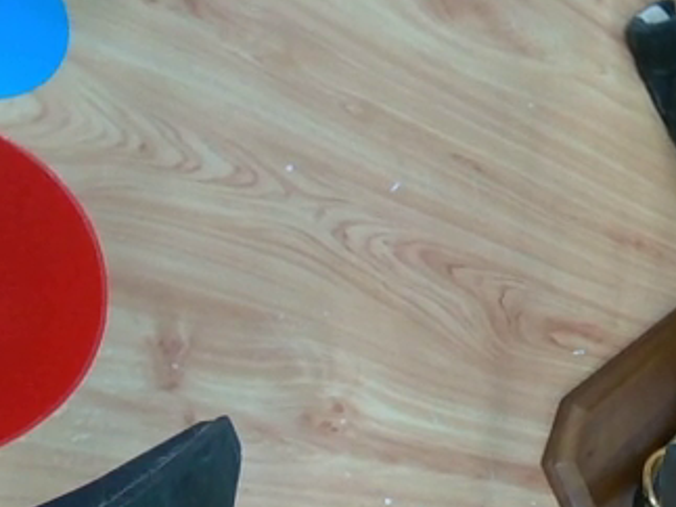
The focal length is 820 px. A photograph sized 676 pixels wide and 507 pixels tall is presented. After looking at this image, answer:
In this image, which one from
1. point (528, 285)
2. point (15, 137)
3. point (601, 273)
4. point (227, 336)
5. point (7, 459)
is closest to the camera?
point (7, 459)

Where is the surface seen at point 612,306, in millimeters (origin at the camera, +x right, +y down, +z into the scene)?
(186, 35, 539)

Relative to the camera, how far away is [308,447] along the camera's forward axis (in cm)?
41.7

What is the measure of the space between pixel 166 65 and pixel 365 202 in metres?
0.122

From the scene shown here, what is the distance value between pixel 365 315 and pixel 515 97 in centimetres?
18.5

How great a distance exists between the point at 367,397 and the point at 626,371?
0.194 metres

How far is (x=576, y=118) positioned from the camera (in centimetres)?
55.2

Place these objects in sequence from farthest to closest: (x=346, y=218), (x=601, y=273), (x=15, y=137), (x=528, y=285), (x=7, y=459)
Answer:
(x=601, y=273) → (x=528, y=285) → (x=346, y=218) → (x=15, y=137) → (x=7, y=459)

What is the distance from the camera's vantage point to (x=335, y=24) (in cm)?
47.2

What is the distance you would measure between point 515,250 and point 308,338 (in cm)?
15.5

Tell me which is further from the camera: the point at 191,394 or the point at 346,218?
the point at 346,218

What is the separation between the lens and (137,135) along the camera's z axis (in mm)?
407

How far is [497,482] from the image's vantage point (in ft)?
1.535

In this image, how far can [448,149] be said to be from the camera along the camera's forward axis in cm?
49.4

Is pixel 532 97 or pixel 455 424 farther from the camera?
pixel 532 97

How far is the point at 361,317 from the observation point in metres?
0.445

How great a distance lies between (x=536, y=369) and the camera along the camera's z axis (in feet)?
1.631

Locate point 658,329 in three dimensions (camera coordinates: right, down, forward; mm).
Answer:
(224, 52, 548)

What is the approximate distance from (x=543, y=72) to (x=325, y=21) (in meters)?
0.160

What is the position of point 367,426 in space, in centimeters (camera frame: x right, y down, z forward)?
(1.6, 9.3, 43.5)

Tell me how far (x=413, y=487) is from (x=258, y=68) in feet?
0.779

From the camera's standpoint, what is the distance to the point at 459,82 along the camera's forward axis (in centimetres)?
50.7

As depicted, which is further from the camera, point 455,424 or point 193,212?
point 455,424
